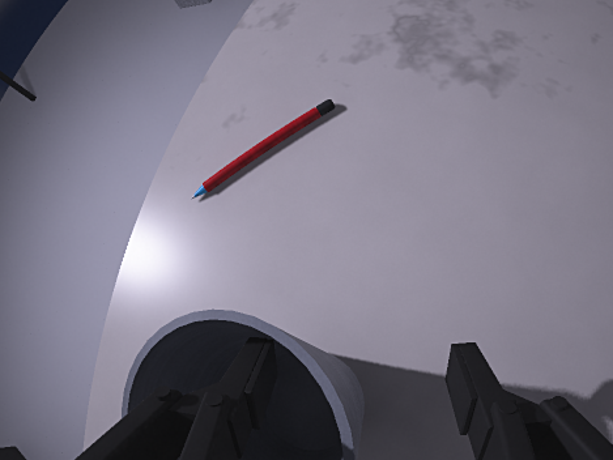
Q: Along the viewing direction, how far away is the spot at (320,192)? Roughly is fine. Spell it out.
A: Twenty-one centimetres.
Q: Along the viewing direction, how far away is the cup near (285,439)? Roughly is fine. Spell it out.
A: Seventeen centimetres.
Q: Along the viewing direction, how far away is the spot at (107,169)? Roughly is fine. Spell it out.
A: One hundred seventy-one centimetres.
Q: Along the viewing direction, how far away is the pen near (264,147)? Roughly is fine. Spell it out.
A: Twenty-three centimetres.
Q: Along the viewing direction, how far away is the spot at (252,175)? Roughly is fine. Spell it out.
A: Twenty-three centimetres.
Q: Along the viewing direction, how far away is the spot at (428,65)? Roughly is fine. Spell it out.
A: Twenty-two centimetres.
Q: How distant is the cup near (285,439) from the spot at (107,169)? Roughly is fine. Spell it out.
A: One hundred ninety-one centimetres.
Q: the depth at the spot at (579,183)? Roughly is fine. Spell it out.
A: Seventeen centimetres.
